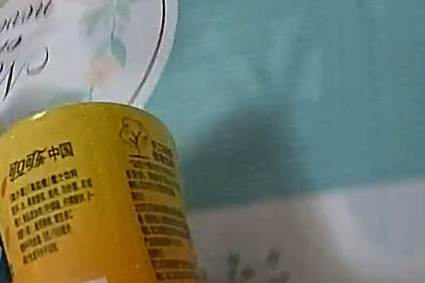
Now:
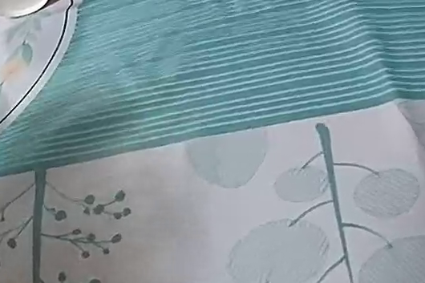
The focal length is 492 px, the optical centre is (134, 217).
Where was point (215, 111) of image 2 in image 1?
[378, 151]
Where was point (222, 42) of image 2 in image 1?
[374, 55]
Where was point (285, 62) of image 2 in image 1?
out of view
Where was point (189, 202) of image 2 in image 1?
[358, 272]
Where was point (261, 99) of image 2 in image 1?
out of view
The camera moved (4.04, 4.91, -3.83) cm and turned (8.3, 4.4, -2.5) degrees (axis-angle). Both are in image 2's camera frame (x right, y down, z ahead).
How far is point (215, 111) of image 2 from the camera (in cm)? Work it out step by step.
In image 1: (378, 151)
Lens distortion: too large to triangulate
Depth: about 20.4 cm
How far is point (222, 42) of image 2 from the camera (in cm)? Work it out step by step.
In image 1: (374, 55)
Lens distortion: too large to triangulate
Depth: about 22.0 cm
